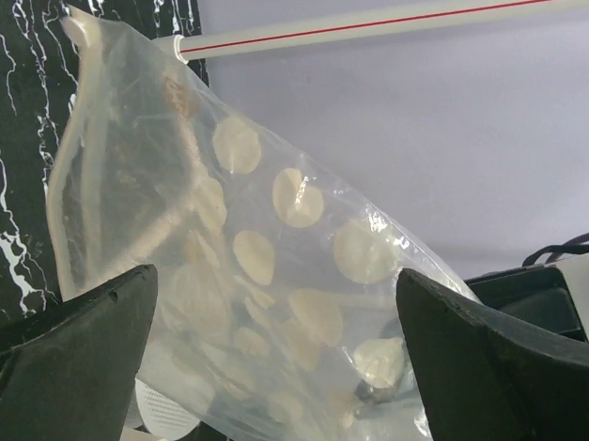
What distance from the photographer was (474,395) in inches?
3.53

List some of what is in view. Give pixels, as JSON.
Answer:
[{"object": "bag", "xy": [266, 212]}]

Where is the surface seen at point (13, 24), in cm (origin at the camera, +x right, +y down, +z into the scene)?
(-23.2, -16.2, 32.5)

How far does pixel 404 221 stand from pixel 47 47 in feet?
1.823

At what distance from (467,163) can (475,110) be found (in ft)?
0.265

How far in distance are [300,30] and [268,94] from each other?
0.868 ft

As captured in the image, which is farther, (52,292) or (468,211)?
(468,211)

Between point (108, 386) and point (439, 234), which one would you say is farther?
point (439, 234)

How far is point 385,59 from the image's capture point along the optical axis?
2.024 ft

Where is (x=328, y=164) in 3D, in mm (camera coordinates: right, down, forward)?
(57, -95, 699)

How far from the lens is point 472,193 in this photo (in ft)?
2.136

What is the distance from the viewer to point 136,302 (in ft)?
0.415

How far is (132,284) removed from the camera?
0.123m

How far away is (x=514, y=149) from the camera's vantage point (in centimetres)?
61.1

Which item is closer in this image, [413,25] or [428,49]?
[413,25]

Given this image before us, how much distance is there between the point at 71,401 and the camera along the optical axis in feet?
0.285

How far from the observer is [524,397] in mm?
72

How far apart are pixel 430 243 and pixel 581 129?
0.881 ft
